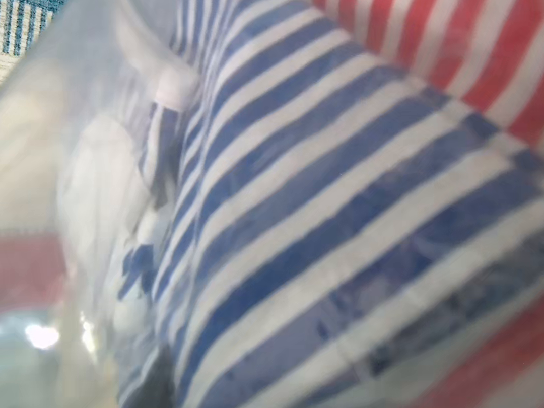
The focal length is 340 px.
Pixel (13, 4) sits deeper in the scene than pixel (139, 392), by 32 cm.
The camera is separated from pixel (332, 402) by 7 cm.
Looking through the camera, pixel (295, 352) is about 8 cm away.
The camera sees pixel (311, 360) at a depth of 7 cm.
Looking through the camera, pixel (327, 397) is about 7 cm away.
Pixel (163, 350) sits 9 cm from the camera.
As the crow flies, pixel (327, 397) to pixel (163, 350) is 4 cm.
